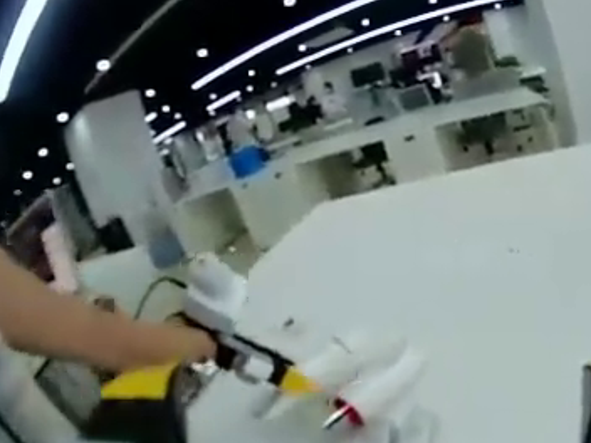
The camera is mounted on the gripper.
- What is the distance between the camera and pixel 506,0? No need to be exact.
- 404 cm
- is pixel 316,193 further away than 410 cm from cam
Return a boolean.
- False
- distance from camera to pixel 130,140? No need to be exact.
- 455 cm
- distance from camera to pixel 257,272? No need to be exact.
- 94 cm
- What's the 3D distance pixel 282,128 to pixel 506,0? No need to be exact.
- 423 cm
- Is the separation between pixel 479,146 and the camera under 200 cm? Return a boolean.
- False
